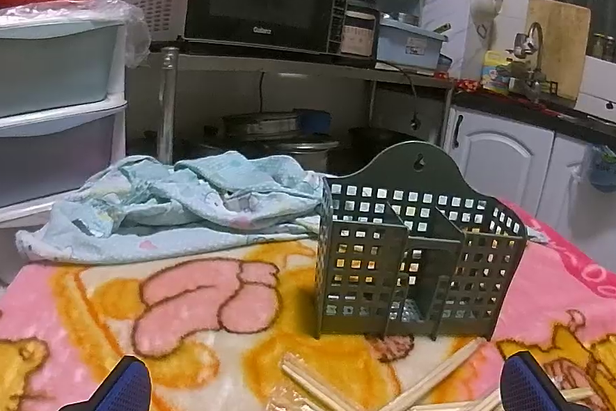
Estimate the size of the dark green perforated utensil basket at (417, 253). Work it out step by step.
Real size ≈ 17.5 cm
Edge pixels: (419, 334), (424, 142)
Size in pixels = √((424 − 419)² + (334 − 142)²) = 192 px
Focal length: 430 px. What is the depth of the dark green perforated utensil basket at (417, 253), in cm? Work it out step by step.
Depth = focal length × real size ÷ size in pixels = 430 × 17.5 ÷ 192 = 39.2 cm
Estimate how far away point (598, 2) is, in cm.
154.2
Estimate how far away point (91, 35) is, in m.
0.590
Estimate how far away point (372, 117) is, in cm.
178.4
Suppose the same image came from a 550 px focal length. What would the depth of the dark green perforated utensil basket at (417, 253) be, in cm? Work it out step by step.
Depth = focal length × real size ÷ size in pixels = 550 × 17.5 ÷ 192 = 50.1 cm
